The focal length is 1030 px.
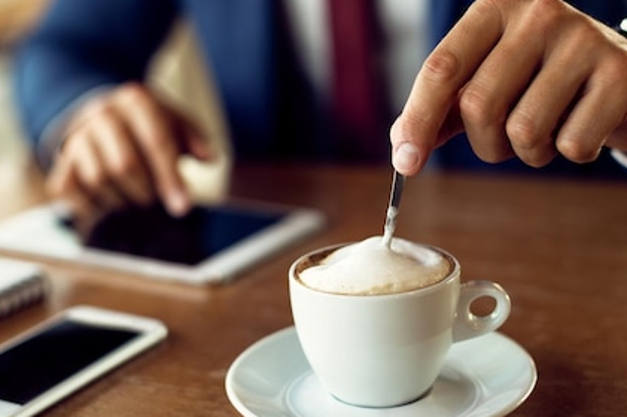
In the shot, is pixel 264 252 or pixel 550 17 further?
pixel 264 252

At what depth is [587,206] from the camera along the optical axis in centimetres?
105

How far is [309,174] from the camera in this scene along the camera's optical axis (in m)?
1.22

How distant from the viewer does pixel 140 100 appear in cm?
110

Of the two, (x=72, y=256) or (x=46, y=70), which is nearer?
(x=72, y=256)

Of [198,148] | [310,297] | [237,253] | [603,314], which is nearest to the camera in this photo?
[310,297]

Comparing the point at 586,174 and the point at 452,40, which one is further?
the point at 586,174

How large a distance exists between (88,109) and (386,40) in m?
0.46

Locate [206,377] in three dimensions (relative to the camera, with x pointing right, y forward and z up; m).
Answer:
(-0.07, 0.70, -0.11)

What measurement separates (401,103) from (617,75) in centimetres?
80

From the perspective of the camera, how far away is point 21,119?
1426 mm

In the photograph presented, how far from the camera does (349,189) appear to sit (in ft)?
3.75

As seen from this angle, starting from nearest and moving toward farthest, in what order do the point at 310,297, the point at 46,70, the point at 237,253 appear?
the point at 310,297 < the point at 237,253 < the point at 46,70

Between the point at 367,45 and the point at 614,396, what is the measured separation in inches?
31.6

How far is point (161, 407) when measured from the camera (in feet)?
2.16

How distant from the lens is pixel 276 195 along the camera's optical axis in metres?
1.15

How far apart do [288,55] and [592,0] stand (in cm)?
44

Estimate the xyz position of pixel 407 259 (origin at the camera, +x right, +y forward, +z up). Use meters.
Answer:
(0.06, 0.61, -0.03)

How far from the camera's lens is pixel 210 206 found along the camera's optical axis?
3.60ft

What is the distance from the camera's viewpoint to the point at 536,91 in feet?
2.16

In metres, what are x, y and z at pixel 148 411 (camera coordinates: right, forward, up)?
(-0.10, 0.65, -0.13)

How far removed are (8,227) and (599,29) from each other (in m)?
0.63

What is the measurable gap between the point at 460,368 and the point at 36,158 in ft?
2.62
